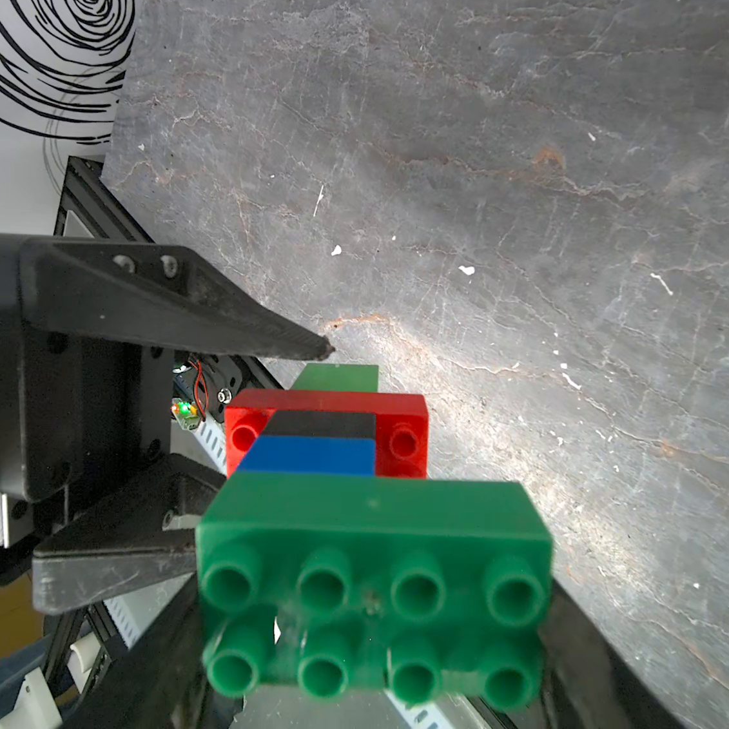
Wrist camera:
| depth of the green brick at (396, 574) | 7.4 cm |
